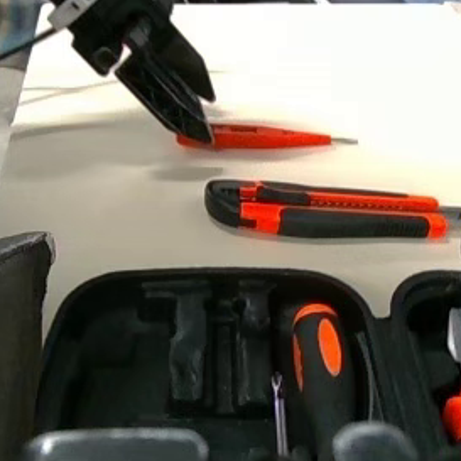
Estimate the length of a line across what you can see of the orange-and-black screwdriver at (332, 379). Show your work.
Real size ≈ 2.4 cm
Edges: (300, 389), (355, 373)
Apparent size = √((355 - 300)² + (389 - 373)²) = 57 px
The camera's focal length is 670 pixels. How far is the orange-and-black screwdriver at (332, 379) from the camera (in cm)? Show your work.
Depth = focal length × real size / apparent size = 670 × 2.4 / 57 = 28.2 cm
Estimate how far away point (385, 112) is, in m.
0.48
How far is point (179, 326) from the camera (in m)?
0.29
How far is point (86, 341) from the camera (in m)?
0.29
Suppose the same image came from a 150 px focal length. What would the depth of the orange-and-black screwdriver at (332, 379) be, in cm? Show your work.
Depth = focal length × real size / apparent size = 150 × 2.4 / 57 = 6.3 cm
